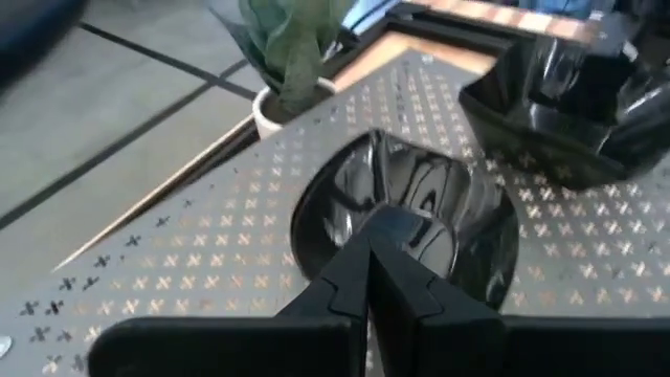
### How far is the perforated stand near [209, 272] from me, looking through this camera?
About 6.2 in

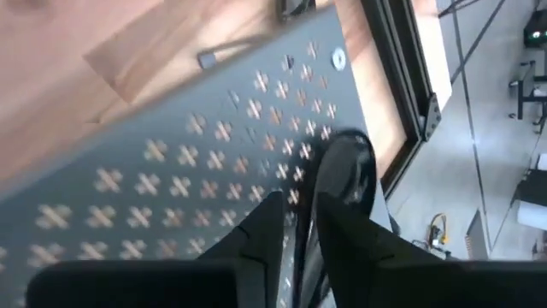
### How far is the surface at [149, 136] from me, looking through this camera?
About 3.5 in

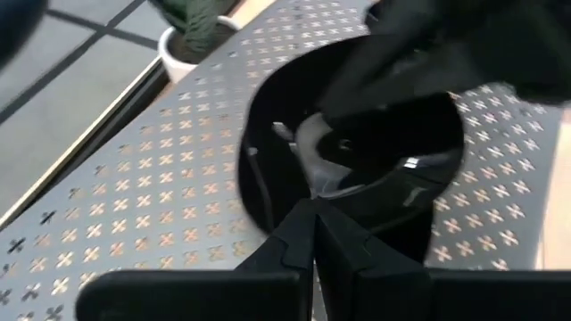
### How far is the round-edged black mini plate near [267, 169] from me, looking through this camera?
About 5.1 in

